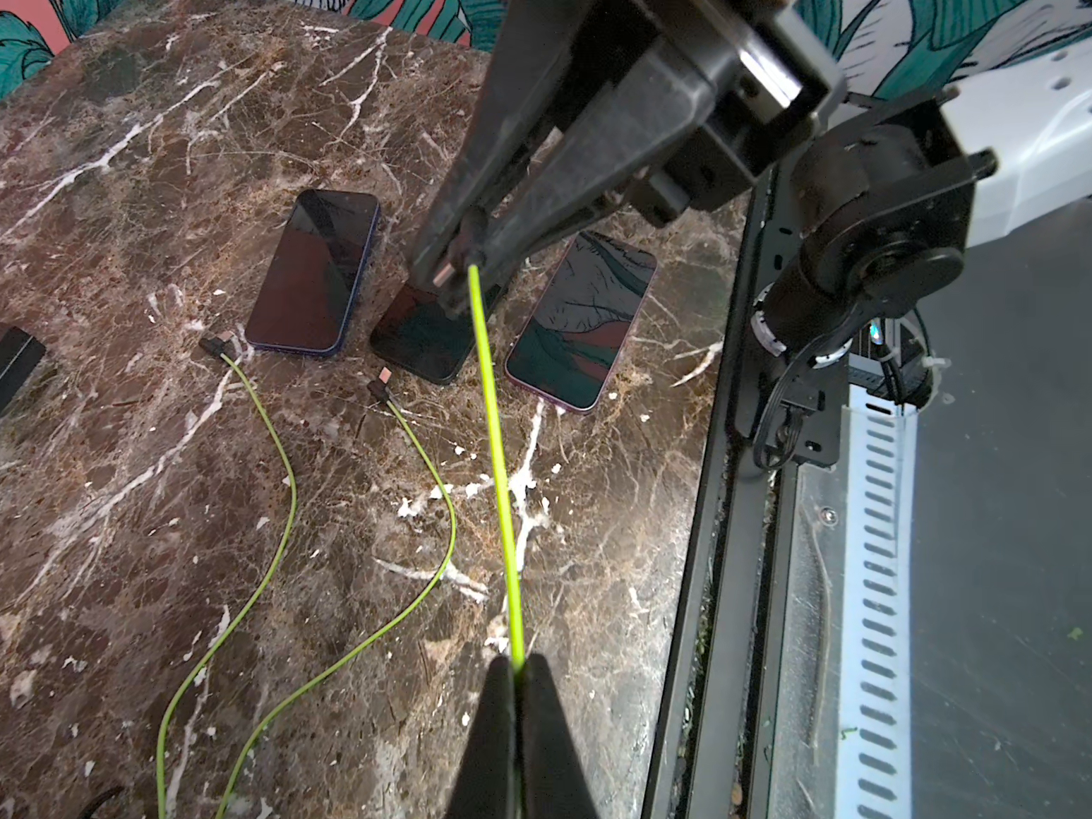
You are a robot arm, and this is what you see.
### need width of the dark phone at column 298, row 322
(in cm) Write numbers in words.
seven centimetres

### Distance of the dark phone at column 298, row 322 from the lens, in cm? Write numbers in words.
thirty-five centimetres

